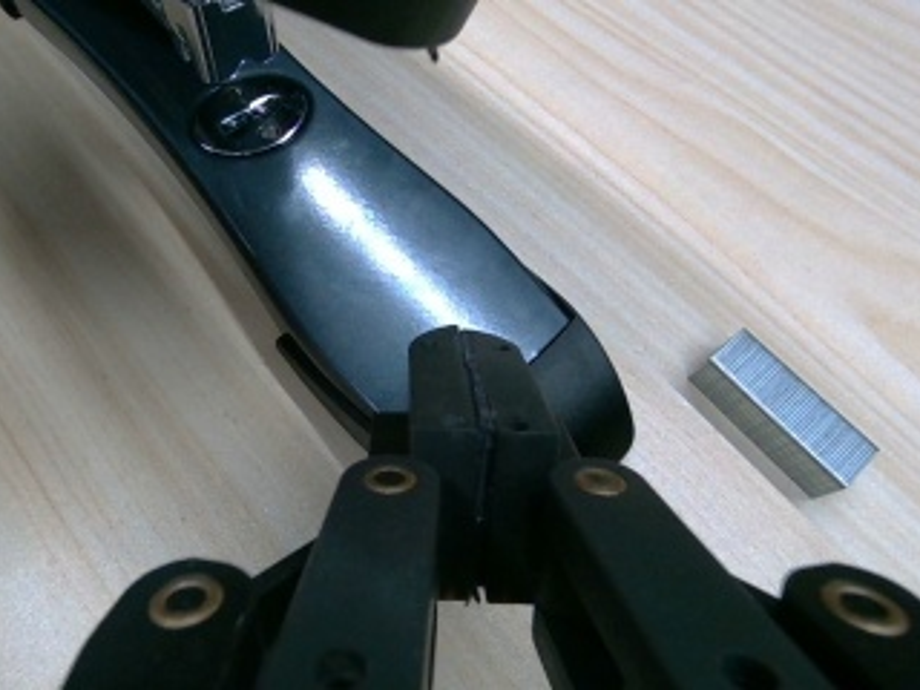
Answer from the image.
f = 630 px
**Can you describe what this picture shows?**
A black two-fingered gripper is in front of a glossy dark stapler on a pale wood-grain surface, with a block of silver staples lying to the right.

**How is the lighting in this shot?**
The scene is fairly bright, with a strong glare reflecting off a shiny dark surface.

**How wide is the thing @ (254,116) from the gripper's point of view?**
Approximately 2.5 centimetres.

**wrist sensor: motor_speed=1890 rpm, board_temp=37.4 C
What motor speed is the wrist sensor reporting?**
1890 rpm

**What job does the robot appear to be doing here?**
Possibly handling or pressing a stapler

